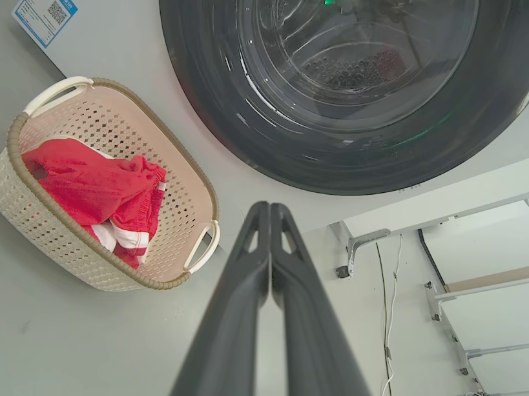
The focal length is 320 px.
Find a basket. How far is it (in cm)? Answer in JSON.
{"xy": [98, 115], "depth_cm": 47.1}
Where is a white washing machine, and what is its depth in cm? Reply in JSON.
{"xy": [340, 58], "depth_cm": 44.5}
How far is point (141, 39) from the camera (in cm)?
45.1
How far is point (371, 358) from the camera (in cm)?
118.8
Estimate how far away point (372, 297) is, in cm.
146.3
